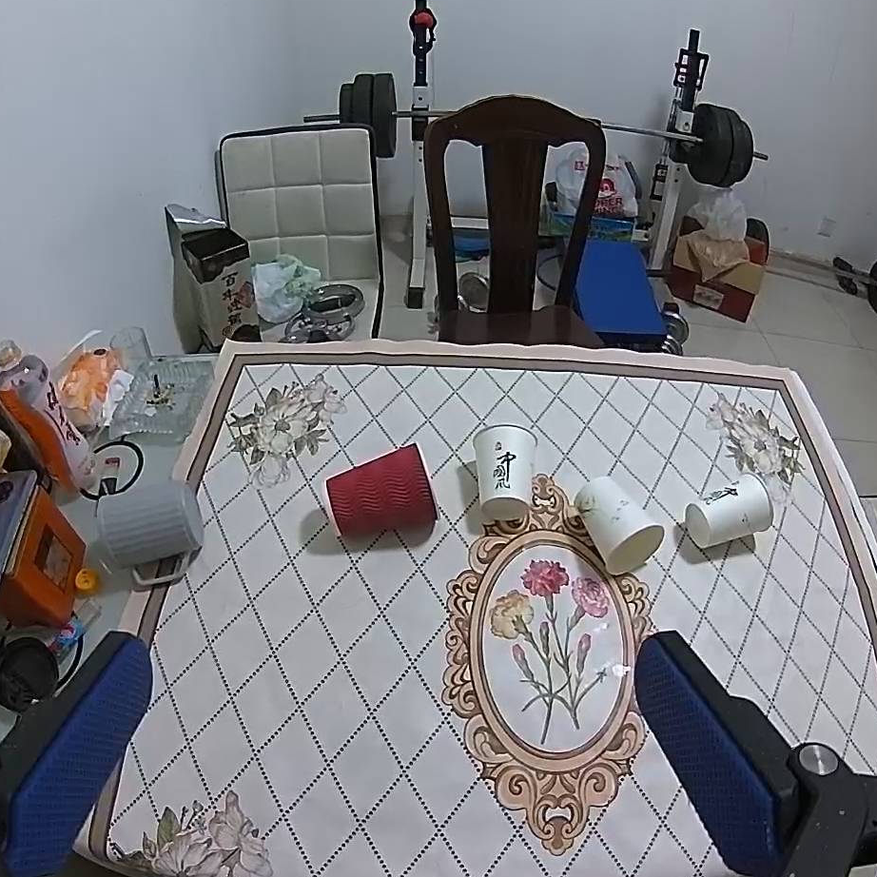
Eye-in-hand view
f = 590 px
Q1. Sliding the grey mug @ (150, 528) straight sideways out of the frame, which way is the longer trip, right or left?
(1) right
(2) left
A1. 1

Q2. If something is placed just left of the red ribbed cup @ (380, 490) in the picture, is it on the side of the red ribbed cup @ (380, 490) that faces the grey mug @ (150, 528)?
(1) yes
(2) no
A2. 1

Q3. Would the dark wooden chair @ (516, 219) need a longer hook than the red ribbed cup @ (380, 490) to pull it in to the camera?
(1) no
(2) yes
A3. 2

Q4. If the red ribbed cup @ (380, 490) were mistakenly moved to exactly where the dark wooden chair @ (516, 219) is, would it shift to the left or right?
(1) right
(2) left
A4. 1

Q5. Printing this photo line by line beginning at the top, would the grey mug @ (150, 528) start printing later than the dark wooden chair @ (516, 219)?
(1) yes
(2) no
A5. 1

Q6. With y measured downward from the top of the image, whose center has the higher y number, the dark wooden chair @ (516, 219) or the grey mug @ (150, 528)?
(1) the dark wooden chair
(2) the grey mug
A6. 2

